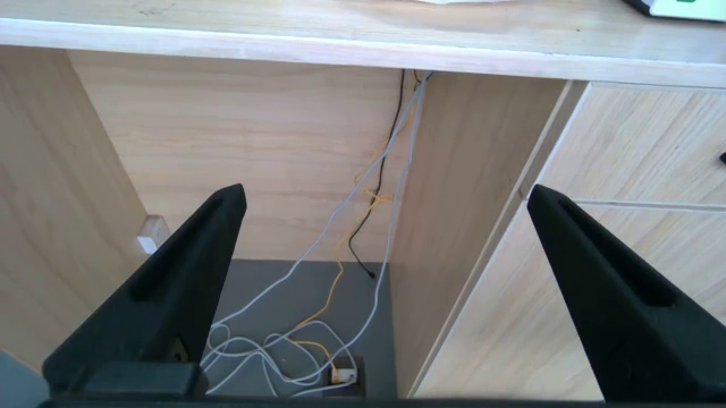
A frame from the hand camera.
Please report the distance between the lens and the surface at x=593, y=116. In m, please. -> Approximately 0.301m.
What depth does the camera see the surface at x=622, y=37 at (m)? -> Approximately 0.303m.
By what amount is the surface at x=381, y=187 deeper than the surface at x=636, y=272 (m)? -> Approximately 0.952m.
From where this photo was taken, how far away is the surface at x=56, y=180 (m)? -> Approximately 0.764m.
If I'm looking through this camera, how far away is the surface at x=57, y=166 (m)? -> Approximately 0.766m.
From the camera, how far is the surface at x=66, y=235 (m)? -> Approximately 0.797m.
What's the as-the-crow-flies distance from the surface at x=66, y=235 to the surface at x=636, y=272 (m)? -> Approximately 0.992m.
